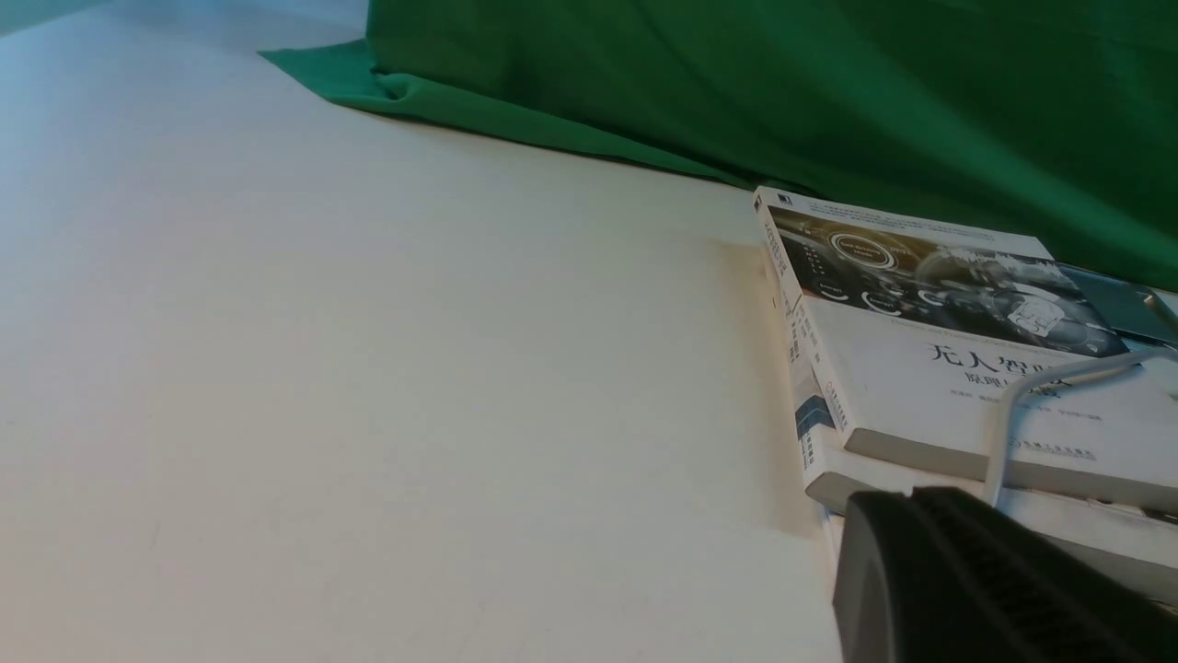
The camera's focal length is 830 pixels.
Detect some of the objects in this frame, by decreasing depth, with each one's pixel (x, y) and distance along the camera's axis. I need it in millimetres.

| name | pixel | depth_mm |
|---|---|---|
| green cloth | [1056, 122] | 545 |
| white book | [914, 330] | 382 |
| white book | [1135, 548] | 306 |

